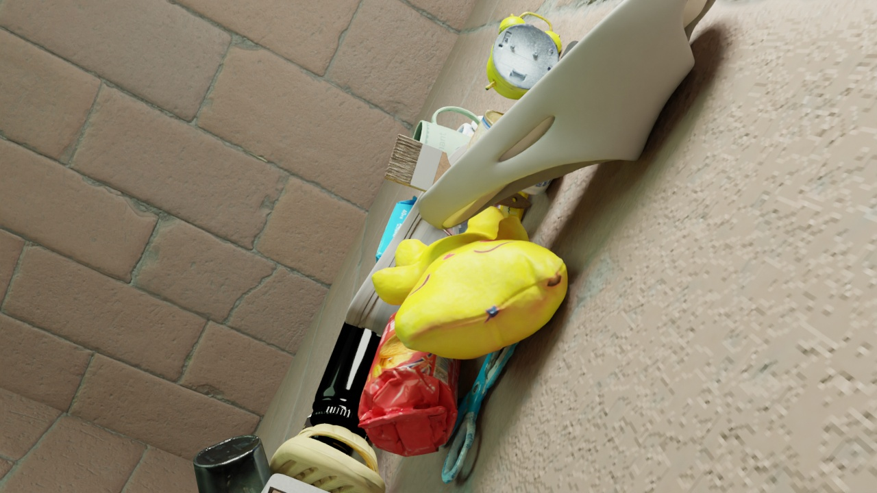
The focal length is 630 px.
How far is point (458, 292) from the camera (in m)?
0.462
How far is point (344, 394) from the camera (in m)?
0.773
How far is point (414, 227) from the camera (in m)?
0.641
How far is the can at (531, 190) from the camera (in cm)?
58.0
